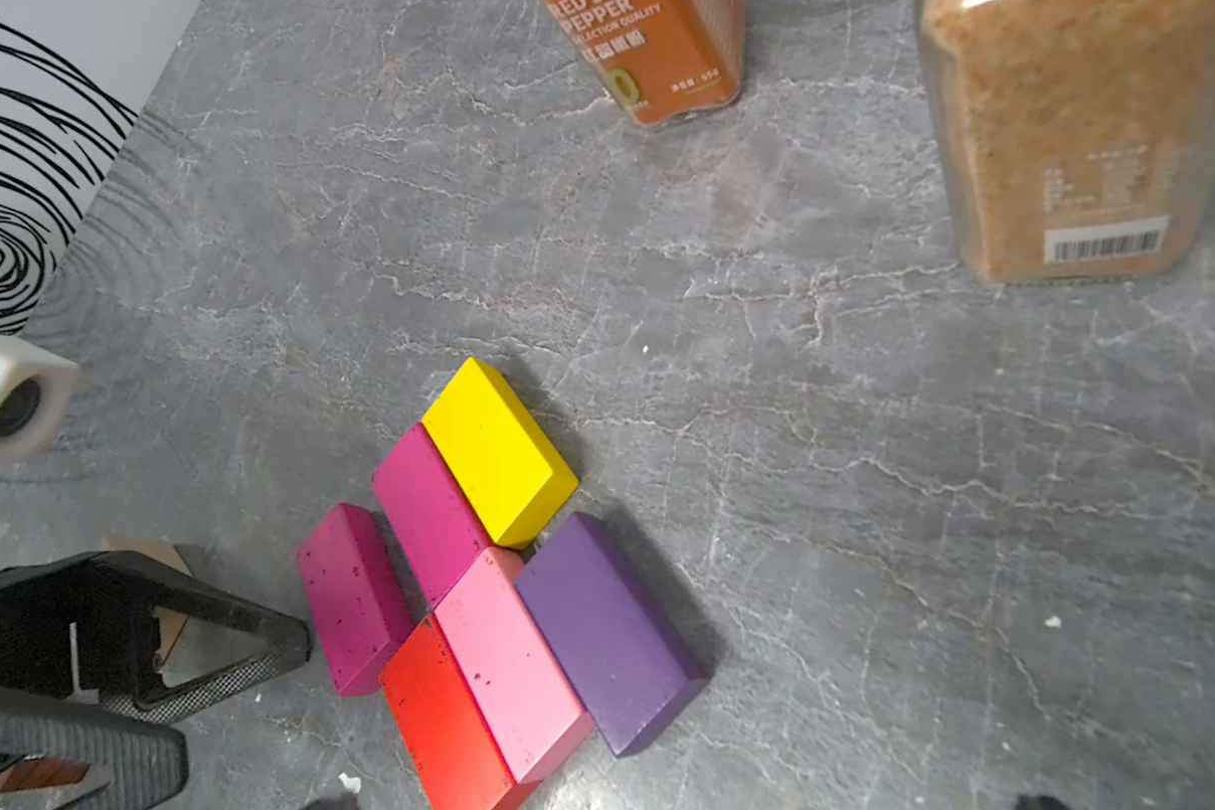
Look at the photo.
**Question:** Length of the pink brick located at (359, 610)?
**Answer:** 61 mm

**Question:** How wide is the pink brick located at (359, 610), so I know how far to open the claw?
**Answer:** 33 mm

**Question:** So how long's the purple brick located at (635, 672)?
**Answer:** 61 mm

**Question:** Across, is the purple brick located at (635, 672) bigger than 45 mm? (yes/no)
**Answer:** No

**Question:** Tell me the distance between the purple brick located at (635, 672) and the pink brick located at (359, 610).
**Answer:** 113 mm

